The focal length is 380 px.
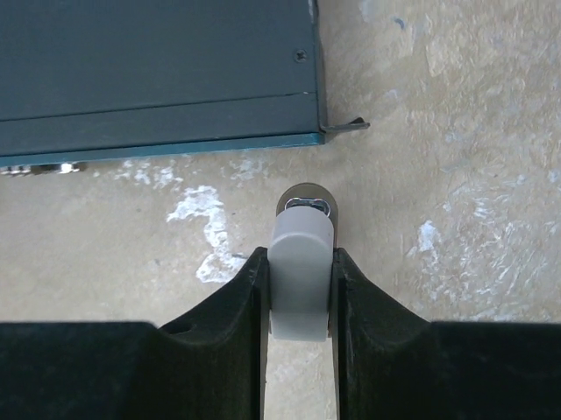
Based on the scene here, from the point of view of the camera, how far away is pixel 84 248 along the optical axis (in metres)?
0.23

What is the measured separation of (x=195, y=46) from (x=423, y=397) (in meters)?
0.15

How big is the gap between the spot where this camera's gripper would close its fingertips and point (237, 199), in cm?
7.2

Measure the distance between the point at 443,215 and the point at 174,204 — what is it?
0.14 meters

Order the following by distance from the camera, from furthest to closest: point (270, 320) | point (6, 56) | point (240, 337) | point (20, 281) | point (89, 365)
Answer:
point (20, 281) → point (6, 56) → point (270, 320) → point (240, 337) → point (89, 365)

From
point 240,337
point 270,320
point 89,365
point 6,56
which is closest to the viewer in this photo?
point 89,365

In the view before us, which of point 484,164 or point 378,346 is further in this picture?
point 484,164

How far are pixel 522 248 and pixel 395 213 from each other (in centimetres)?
6.7

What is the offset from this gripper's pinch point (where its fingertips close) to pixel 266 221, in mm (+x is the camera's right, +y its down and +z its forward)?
(-16, -11, 60)

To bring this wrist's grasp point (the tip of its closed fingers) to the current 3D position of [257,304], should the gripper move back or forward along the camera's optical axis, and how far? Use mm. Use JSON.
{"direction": "back", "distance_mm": 54}

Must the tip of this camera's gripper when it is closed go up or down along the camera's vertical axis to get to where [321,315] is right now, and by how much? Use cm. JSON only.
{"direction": "down", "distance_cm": 2.0}

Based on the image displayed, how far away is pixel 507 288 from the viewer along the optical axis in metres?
0.19

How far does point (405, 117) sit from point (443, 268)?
0.266 feet

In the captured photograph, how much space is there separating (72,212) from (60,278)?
43 millimetres

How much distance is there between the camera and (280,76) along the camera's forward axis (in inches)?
6.02

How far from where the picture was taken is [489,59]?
0.580 ft

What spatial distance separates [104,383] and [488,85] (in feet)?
0.66

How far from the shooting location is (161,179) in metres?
0.22

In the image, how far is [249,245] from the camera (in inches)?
8.38

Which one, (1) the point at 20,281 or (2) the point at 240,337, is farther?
(1) the point at 20,281

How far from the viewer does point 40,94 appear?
17.4cm

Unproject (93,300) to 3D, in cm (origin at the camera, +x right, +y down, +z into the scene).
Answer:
(-11.3, 5.5, 23.6)

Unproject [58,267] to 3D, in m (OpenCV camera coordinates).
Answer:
(-0.134, 0.035, 0.237)

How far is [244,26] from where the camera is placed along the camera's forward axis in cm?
15.3

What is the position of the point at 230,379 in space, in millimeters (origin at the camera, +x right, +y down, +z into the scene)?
(-8, 28, 63)

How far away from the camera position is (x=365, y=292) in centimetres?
9.6
